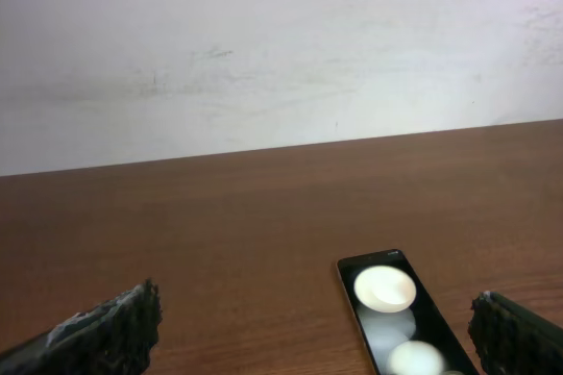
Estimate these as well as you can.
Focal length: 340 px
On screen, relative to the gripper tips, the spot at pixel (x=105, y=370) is lower.
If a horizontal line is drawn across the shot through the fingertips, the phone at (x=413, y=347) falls below it.
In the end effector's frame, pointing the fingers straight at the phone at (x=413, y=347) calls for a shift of 7.0 cm to the right and 15.2 cm down.
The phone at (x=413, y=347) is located 20.0 cm from the end effector's fingertips.
